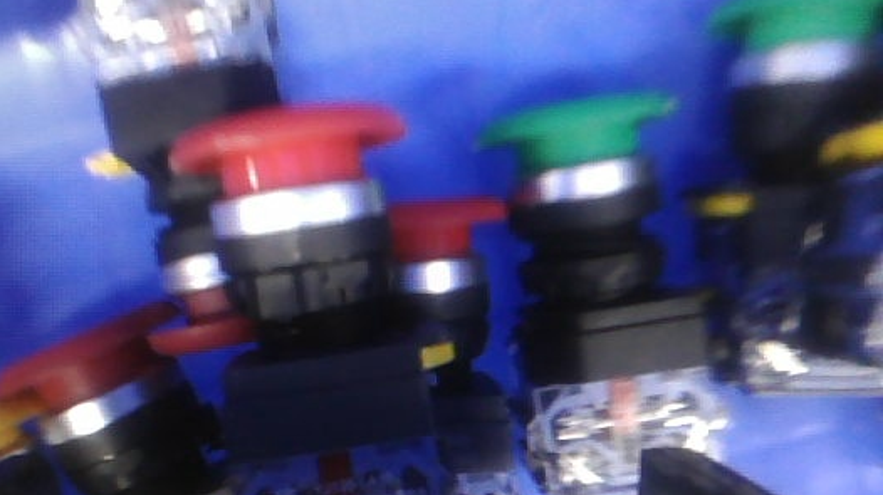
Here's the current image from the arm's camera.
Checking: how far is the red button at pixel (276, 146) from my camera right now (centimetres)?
~12.7 cm
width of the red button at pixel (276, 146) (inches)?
~0.5 in
